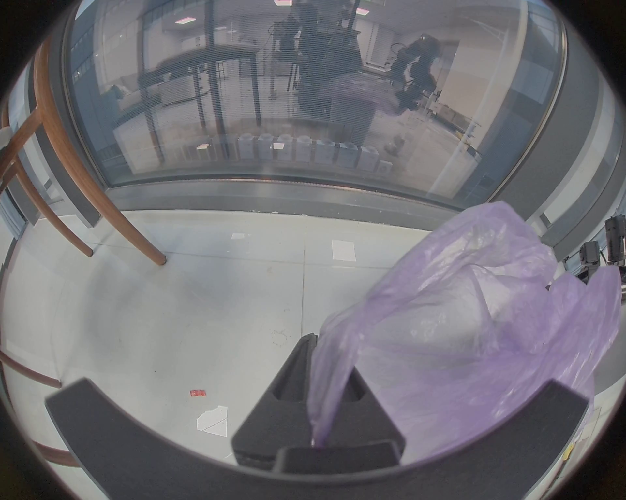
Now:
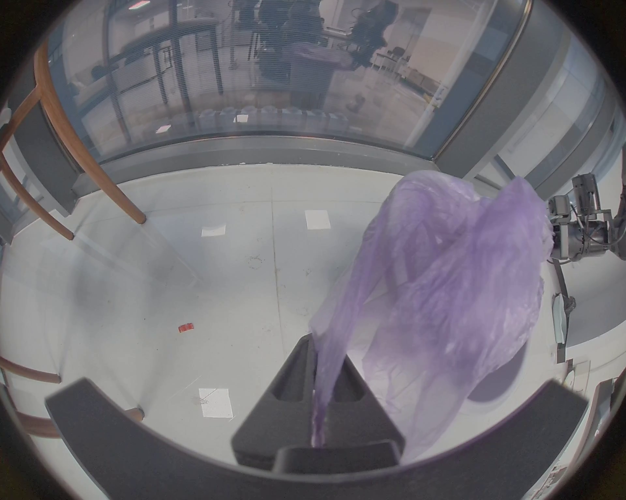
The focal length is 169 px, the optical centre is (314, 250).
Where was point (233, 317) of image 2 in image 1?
[250, 393]
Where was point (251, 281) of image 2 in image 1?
[274, 357]
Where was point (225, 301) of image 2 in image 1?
[243, 375]
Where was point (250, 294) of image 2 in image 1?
[271, 372]
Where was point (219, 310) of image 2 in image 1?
[236, 383]
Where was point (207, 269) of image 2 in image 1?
[227, 335]
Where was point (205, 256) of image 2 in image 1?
[225, 320]
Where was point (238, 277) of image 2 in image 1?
[259, 351]
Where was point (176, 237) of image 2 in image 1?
[196, 291]
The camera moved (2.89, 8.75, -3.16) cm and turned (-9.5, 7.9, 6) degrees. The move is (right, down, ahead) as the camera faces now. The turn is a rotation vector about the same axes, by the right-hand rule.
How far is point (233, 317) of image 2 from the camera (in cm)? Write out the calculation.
Match in image 1: (250, 393)
Lens distortion: too large to triangulate
Depth by eye: about 26.0 cm
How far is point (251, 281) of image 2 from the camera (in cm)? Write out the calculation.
Match in image 1: (274, 357)
Lens distortion: too large to triangulate
Depth by eye: about 29.4 cm
